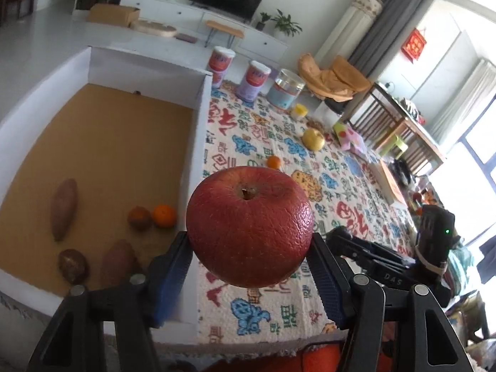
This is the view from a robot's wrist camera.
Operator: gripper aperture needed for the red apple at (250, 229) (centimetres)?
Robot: 5.6 cm
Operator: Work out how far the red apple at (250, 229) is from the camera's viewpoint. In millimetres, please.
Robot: 82 mm
